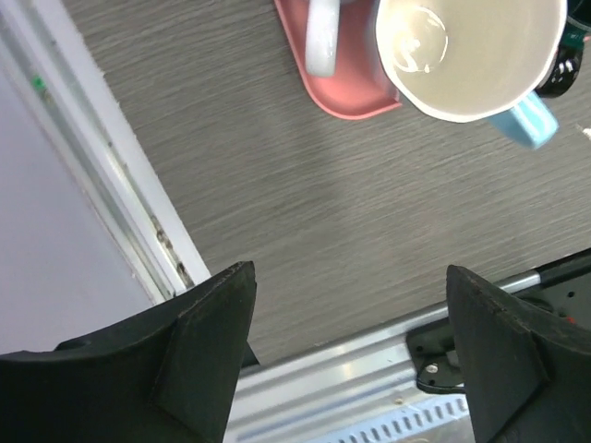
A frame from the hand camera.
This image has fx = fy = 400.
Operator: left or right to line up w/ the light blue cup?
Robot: Right.
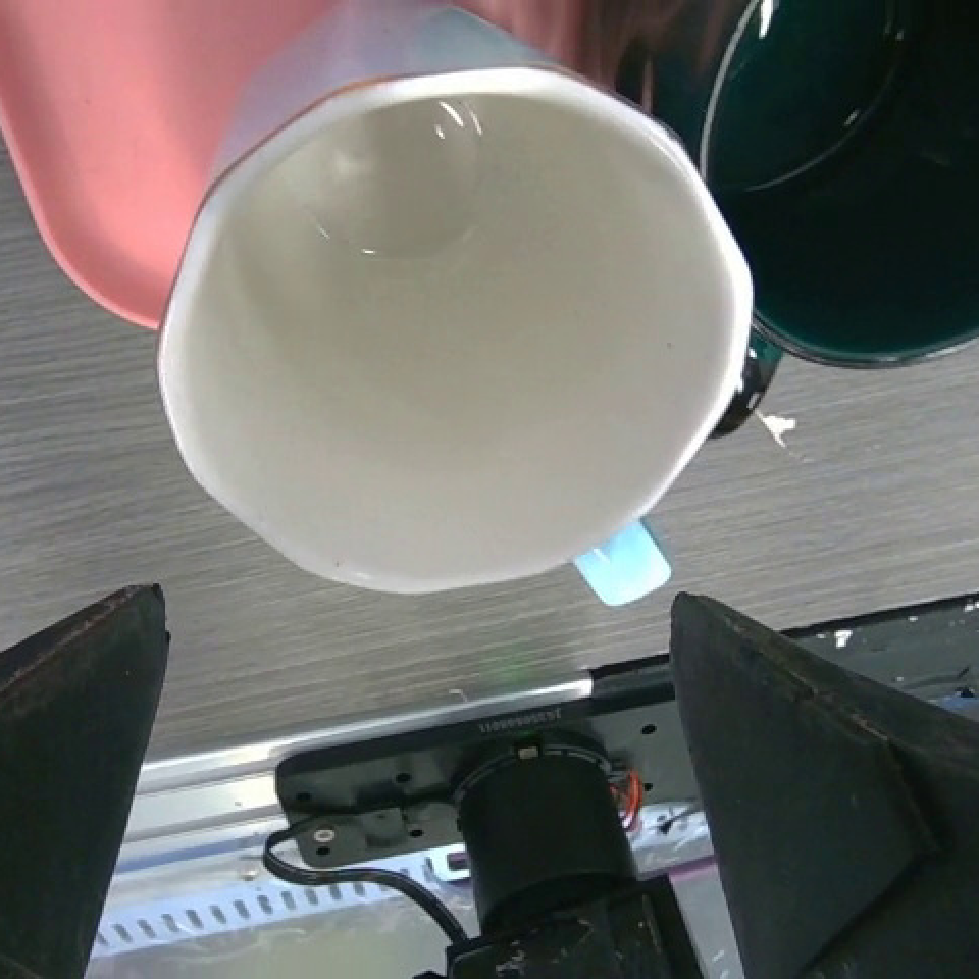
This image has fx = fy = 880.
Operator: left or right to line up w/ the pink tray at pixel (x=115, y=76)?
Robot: Left.
